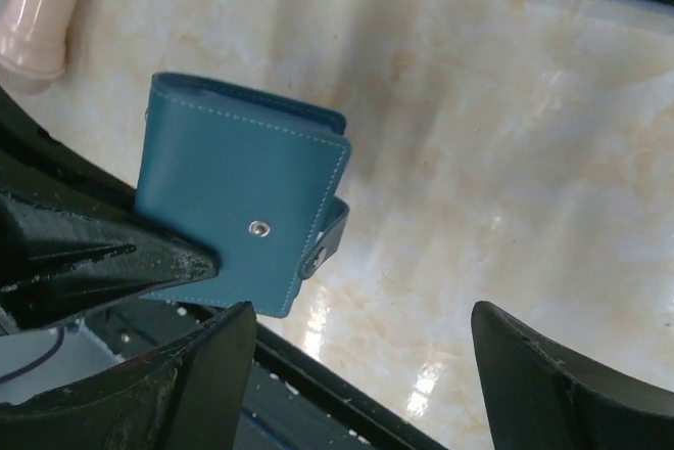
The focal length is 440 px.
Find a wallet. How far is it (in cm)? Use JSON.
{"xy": [246, 148], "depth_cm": 17.0}
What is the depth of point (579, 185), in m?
0.198
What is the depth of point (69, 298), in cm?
18.3
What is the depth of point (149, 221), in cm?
18.3
